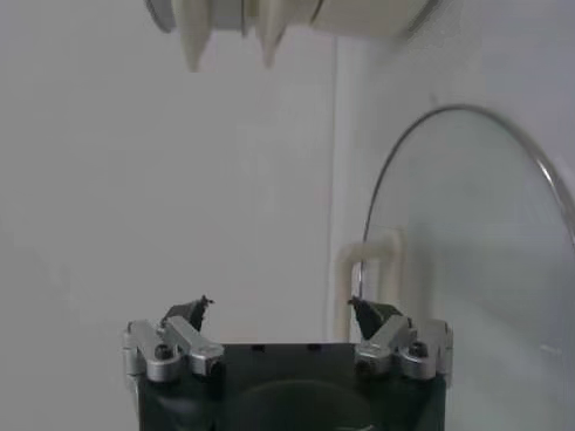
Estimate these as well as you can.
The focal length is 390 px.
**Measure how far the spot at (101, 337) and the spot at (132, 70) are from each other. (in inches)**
about 15.6 inches

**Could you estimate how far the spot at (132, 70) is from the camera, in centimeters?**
about 55.0 centimeters

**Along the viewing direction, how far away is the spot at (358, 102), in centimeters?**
about 47.9 centimeters

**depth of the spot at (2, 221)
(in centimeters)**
about 51.3 centimeters

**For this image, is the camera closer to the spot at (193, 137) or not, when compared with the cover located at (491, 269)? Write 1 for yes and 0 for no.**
0

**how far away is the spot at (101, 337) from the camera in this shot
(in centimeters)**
about 54.7 centimeters

